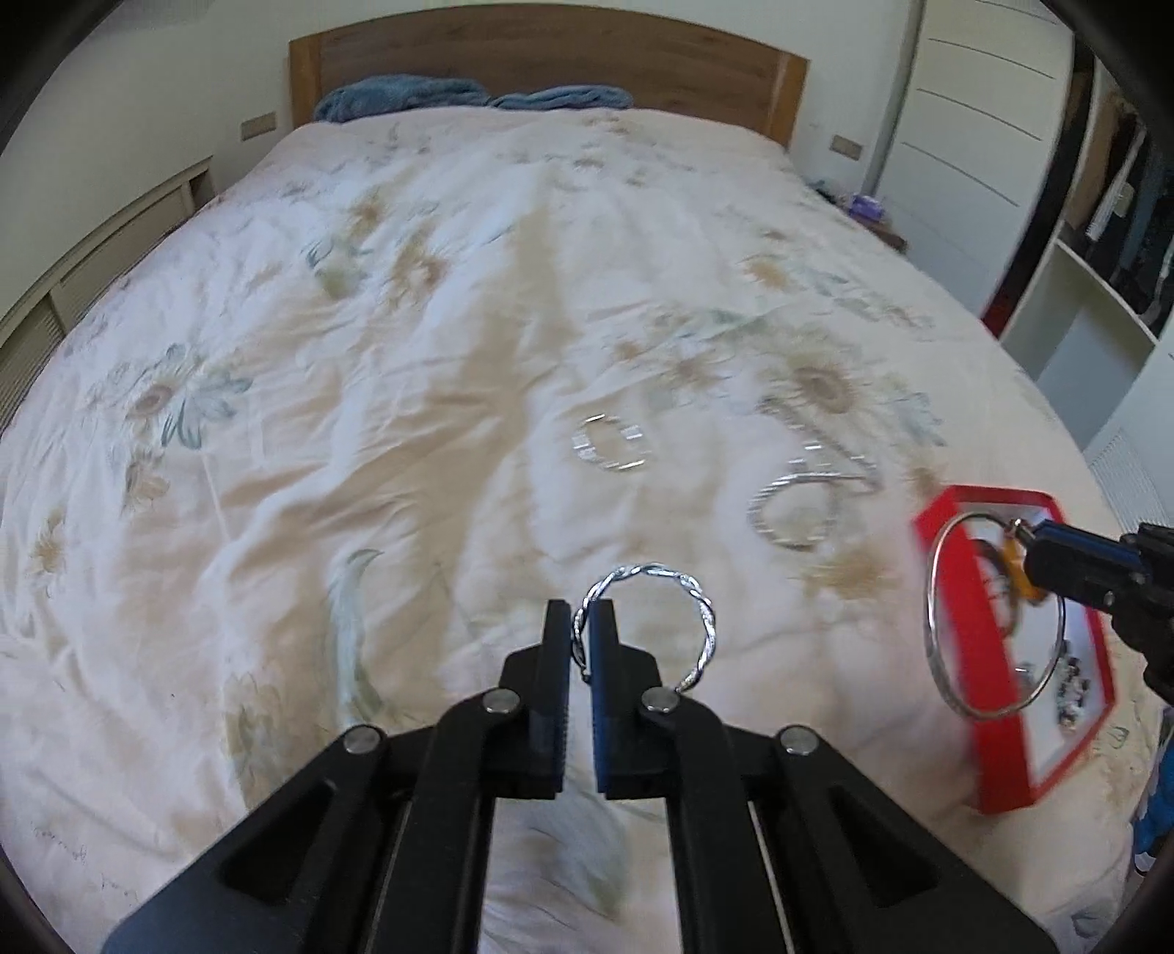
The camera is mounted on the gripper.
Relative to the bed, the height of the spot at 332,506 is 2.0 centimetres.
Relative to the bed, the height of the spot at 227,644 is 2.0 centimetres.
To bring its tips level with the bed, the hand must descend 5.9 centimetres.
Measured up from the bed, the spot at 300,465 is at 1.6 centimetres.
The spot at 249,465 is 1.6 centimetres above the bed.
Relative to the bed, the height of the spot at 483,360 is 1.8 centimetres.
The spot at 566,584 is 0.0 centimetres above the bed.
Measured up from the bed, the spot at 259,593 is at 1.9 centimetres.
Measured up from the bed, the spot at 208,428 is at 1.7 centimetres.
